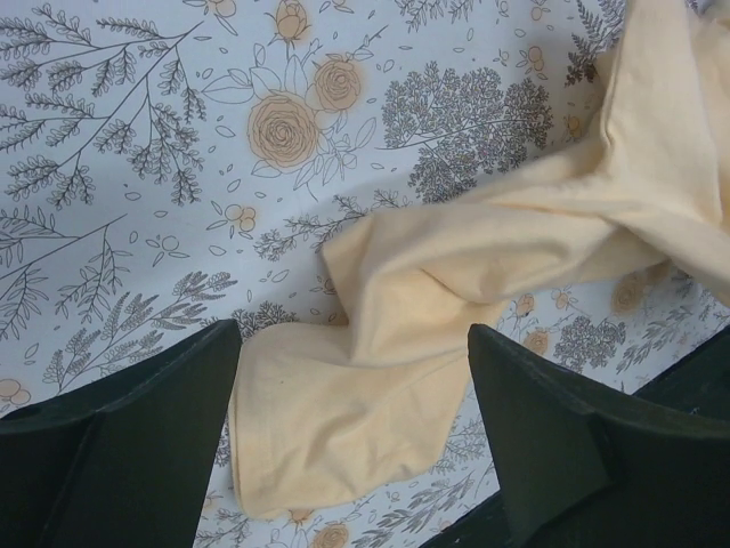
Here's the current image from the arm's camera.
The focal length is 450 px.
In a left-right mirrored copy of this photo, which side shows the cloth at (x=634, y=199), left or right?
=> left
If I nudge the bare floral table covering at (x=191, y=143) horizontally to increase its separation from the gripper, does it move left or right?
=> left
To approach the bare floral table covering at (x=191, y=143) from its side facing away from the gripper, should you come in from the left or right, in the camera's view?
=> left
